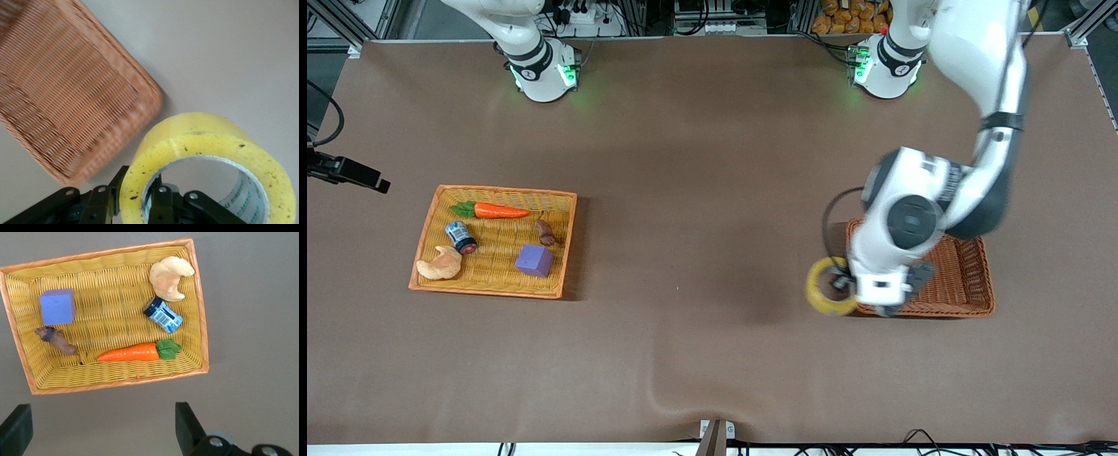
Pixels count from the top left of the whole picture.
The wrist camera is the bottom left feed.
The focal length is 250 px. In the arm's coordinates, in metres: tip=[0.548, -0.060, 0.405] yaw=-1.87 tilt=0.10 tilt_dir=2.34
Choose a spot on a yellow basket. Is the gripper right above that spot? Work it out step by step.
Yellow basket: at (13, 300)
Going straight down, the gripper lands at: (122, 308)
Error right in the image ≈ -0.223 m
Error up in the image ≈ 0.027 m
Image right, in the arm's axes = (cos(yaw), sin(yaw)) = (cos(-1.87), sin(-1.87)) = (-0.295, -0.956)
Image up, in the arm's axes = (-sin(yaw), cos(yaw)) = (0.956, -0.295)
Move = error right * image right + error up * image up = -0.223 * (-0.295, -0.956) + 0.027 * (0.956, -0.295) = (0.092, 0.205) m
Target = tip + move = (0.548, -0.060) + (0.092, 0.205) = (0.640, 0.145) m
Length of the move = sqrt(0.092^2 + 0.205^2) = 0.225 m
Lined up (within 0.02 m)? 0.225 >= 0.02, so no
